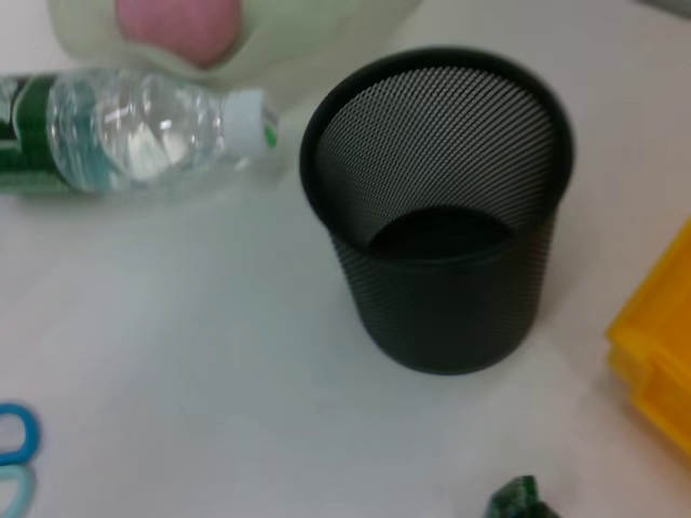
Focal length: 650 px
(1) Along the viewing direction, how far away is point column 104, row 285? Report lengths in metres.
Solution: About 0.315 metres.
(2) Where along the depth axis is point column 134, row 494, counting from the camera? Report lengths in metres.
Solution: It's roughly 0.265 metres from the lens.
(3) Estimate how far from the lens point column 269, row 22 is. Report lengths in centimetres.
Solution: Approximately 33.3 centimetres.
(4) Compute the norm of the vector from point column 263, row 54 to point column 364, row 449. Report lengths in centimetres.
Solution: It comes to 21.3 centimetres.
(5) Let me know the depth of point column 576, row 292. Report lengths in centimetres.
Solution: Around 27.6 centimetres.
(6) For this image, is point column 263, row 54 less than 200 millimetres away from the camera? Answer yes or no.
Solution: No
